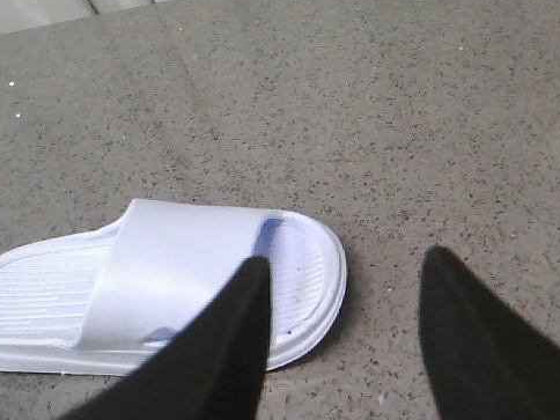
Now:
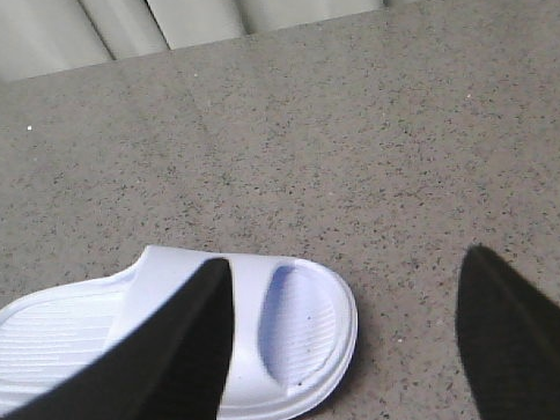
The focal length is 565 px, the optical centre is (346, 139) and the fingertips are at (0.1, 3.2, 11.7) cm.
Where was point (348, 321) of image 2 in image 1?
[337, 272]
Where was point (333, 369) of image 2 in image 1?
[322, 318]
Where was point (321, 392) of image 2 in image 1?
[310, 341]
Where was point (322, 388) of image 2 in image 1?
[311, 336]
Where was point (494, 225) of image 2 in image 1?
[485, 176]
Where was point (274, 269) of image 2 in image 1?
[263, 221]
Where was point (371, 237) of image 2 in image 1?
[361, 190]
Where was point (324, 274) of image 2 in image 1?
[314, 227]
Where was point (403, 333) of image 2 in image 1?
[392, 283]
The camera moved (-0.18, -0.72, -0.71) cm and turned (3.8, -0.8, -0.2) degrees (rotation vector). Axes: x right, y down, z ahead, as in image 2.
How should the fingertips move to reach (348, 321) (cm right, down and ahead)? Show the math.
Match in image 1: (337, 272)
Lens distortion: small
Corrected for the turn = (337, 272) rotated by (-3.8, 0.8, 0.2) degrees = (344, 312)
Parallax in y = 312 - 321 = -9 px, too small to triangulate
Estimated depth ≈ 29.8 cm
Right of the camera = (x - centre x) · depth / focal length = (348 - 346) · 29.8 / 565 = 0.1 cm
Down from the camera = (y - centre y) · depth / focal length = (321 - 139) · 29.8 / 565 = 9.6 cm
Offset = (right, down, depth) - fingertips = (0.1, 9.6, 29.8) - (0.1, 3.2, 11.7) = (0.0, 6.4, 18.1) cm
Between the fingers? no
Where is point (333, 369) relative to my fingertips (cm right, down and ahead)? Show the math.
Match in image 1: (322, 318)
Lens distortion: small
Corrected for the turn = (322, 318) rotated by (-3.8, 0.8, 0.2) degrees = (329, 360)
Parallax in y = 360 - 369 = -9 px, too small to triangulate
Estimated depth ≈ 28.4 cm
Right of the camera = (x - centre x) · depth / focal length = (333 - 346) · 28.4 / 565 = -0.7 cm
Down from the camera = (y - centre y) · depth / focal length = (369 - 139) · 28.4 / 565 = 11.6 cm
Offset = (right, down, depth) - fingertips = (-0.7, 11.6, 28.4) - (0.1, 3.2, 11.7) = (-0.8, 8.4, 16.7) cm
Between the fingers? no
